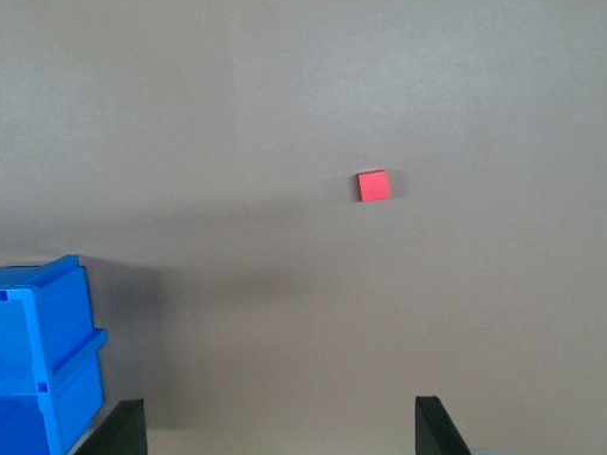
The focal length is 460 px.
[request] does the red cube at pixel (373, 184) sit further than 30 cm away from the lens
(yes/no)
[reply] yes
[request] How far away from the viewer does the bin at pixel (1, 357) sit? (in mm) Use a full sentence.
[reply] Seen from the camera, the bin at pixel (1, 357) lies at a depth of 698 mm.
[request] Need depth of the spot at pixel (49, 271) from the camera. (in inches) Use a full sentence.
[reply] The z-distance from the camera to the spot at pixel (49, 271) is 23.5 in.
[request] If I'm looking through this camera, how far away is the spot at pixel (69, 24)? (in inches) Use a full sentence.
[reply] The z-distance from the camera to the spot at pixel (69, 24) is 23.4 in.
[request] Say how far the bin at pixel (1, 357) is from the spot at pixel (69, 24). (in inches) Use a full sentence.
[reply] In the real scene, the bin at pixel (1, 357) and the spot at pixel (69, 24) are separated by 19.6 in, point to point.
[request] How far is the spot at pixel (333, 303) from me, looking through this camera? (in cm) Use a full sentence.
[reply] The spot at pixel (333, 303) lies at roughly 65.1 cm from the camera.
